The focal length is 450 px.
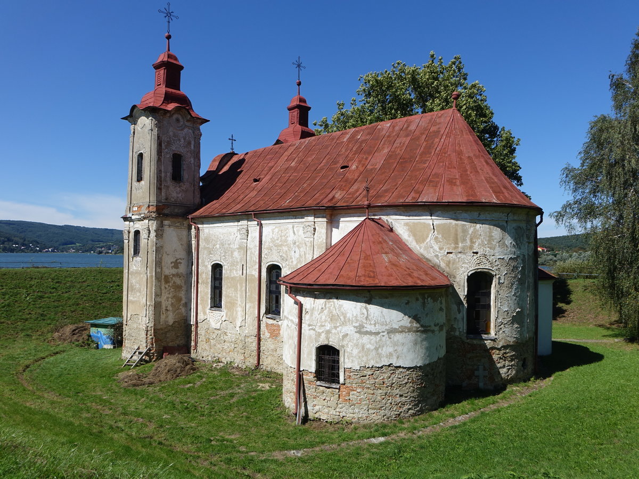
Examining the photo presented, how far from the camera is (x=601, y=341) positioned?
72.5 feet

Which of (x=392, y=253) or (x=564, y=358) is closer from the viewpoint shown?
(x=392, y=253)

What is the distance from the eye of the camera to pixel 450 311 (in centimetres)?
1403

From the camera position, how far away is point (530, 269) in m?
14.8

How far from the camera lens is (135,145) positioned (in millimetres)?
20750

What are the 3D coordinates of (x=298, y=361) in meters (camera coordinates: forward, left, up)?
(12.62, 0.57, -3.38)

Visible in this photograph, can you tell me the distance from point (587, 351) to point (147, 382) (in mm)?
17824

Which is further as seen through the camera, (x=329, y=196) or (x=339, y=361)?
(x=329, y=196)

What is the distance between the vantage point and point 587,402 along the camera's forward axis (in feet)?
39.5

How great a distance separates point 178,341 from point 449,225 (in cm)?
1299

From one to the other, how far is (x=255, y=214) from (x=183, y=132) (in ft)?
20.0

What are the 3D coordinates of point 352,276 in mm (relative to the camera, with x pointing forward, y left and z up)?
(12188, -894, -994)

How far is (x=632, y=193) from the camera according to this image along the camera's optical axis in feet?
68.1

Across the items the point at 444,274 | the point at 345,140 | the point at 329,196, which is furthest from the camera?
the point at 345,140

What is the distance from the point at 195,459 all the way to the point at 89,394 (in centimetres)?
739

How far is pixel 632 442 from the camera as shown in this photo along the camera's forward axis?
9523mm

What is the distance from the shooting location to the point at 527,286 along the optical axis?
14.6 m

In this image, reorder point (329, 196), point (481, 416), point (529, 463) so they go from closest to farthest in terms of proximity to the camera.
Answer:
point (529, 463)
point (481, 416)
point (329, 196)

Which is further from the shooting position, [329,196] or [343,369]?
[329,196]

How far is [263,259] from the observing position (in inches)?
696

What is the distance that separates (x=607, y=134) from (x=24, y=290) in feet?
117

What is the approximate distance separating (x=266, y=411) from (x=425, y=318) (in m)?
5.36

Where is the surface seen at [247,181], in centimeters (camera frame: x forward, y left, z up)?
(2112, 334, 269)
